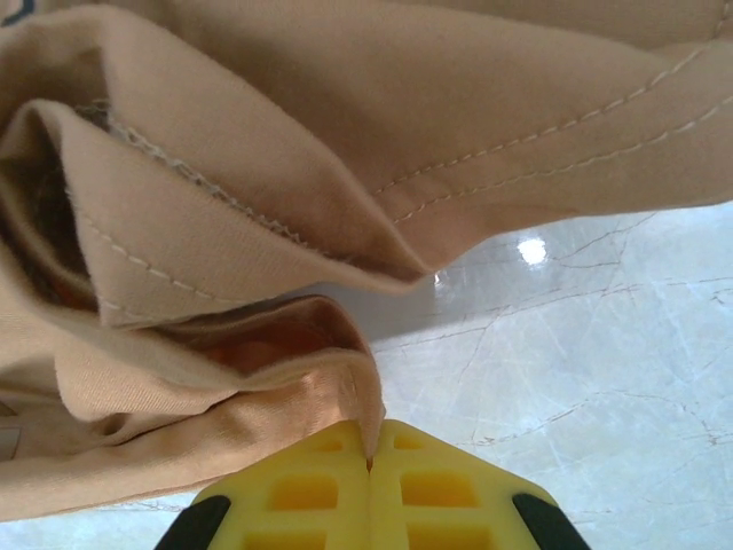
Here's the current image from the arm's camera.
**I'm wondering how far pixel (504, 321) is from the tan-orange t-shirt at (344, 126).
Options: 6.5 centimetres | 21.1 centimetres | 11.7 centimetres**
6.5 centimetres

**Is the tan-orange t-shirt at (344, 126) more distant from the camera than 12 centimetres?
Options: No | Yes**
No

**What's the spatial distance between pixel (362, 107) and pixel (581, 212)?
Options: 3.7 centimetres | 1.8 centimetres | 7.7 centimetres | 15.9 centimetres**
3.7 centimetres

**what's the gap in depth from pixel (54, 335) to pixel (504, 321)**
2.2 centimetres

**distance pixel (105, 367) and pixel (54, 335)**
1.2 centimetres

